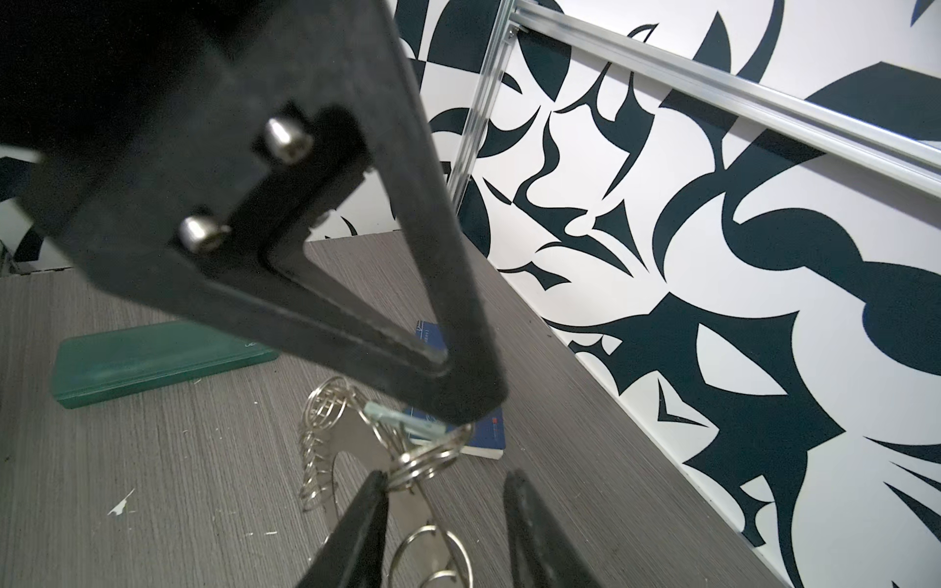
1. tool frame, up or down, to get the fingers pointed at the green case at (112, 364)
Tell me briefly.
Go down.
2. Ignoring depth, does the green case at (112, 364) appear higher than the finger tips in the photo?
Yes.
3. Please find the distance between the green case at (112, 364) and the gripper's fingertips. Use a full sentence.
The separation between the fingertips and the green case measures 43.0 cm.
